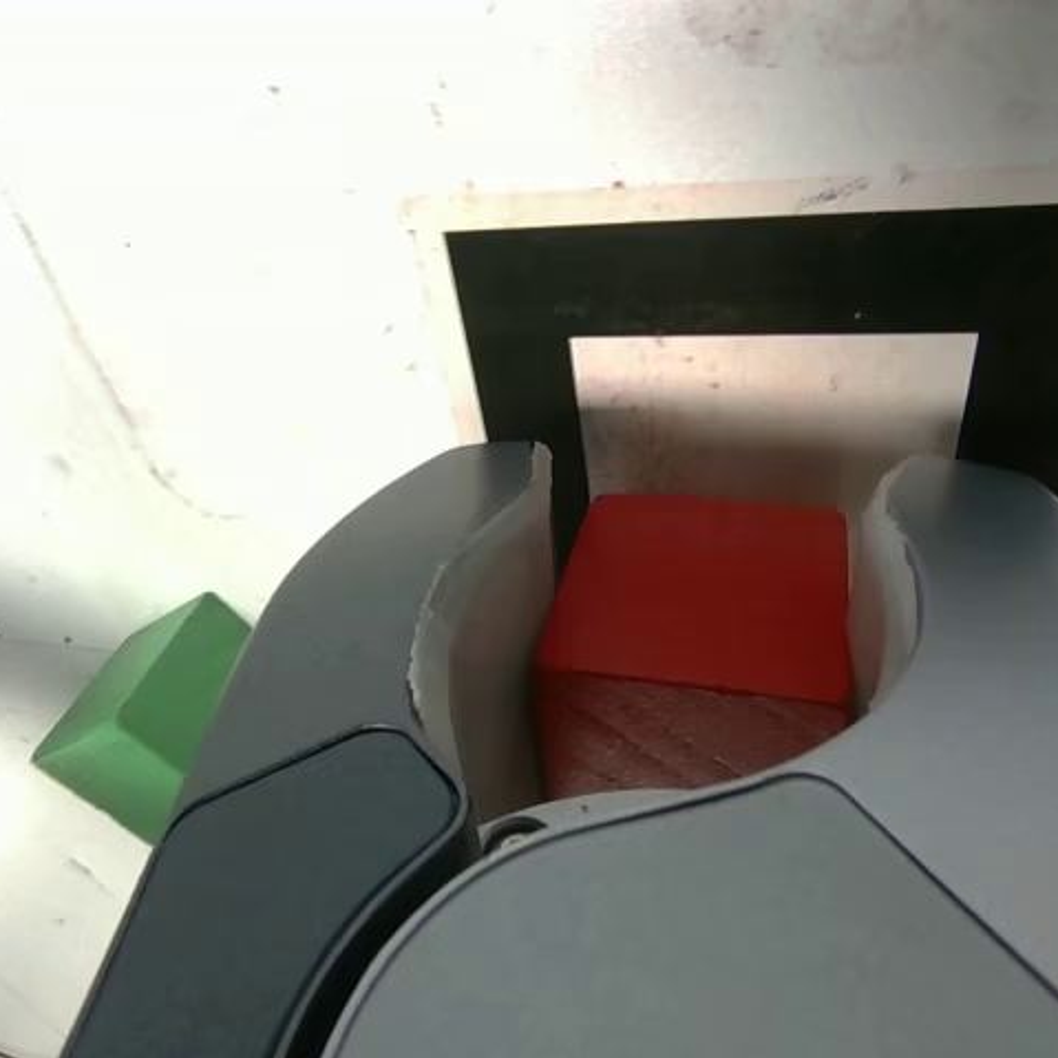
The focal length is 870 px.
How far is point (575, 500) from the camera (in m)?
0.162
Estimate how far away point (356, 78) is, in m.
0.122
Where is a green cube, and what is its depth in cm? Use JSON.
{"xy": [146, 707], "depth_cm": 18.5}
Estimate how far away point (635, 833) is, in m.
0.060
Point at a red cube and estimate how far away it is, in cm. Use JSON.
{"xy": [699, 630], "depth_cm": 11.4}
